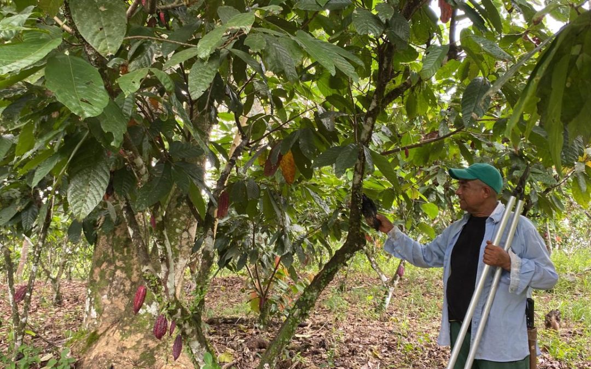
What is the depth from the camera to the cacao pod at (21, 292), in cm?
252.5
